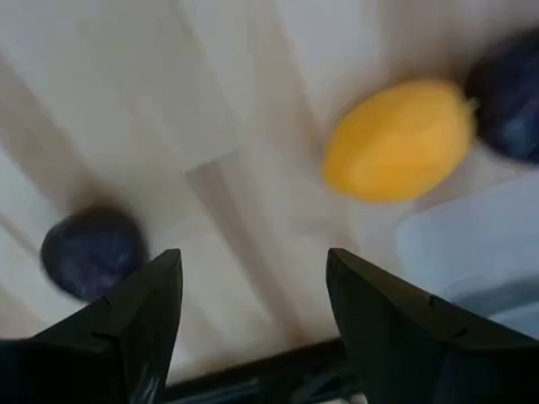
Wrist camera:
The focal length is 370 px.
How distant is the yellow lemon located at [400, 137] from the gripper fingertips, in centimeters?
The separation between the fingertips and the yellow lemon located at [400, 137] measures 11.0 centimeters.
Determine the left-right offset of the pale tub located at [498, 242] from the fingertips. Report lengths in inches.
The arm's lateral step to align the jaws with the pale tub located at [498, 242] is 7.7 inches right.
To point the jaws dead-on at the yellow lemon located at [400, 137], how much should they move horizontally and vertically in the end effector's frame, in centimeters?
The sideways and vertical offset from the gripper's axis to the yellow lemon located at [400, 137] is 7.5 centimeters right and 2.5 centimeters up.
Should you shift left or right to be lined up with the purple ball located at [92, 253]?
The lateral correction needed for the purple ball located at [92, 253] is to the left.
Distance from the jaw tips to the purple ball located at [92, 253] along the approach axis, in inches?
In the gripper's forward direction, the gap from the tips to the purple ball located at [92, 253] measures 3.5 inches.
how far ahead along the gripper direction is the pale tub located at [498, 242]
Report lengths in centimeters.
Looking down the gripper's axis, the fingertips are behind the pale tub located at [498, 242] by 14.5 centimeters.
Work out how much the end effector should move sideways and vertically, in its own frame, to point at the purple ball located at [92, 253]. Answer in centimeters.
Aligning the claw with the purple ball located at [92, 253] in the end effector's frame takes 8.4 centimeters left and 4.4 centimeters down.
